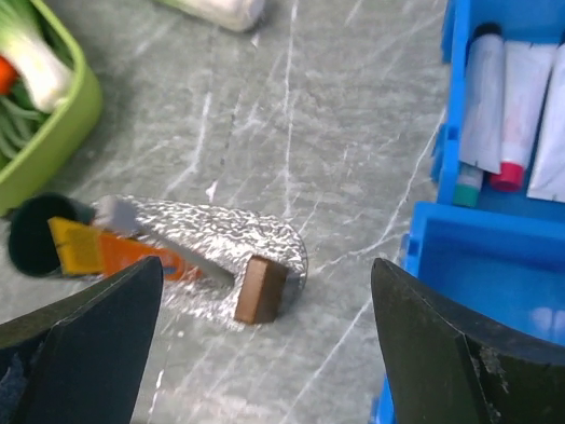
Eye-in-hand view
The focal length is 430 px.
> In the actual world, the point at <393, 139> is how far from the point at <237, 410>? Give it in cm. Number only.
32.4
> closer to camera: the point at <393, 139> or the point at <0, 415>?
point at <0, 415>
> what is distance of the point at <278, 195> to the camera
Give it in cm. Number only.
46.8
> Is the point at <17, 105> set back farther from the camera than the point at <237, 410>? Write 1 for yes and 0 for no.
1
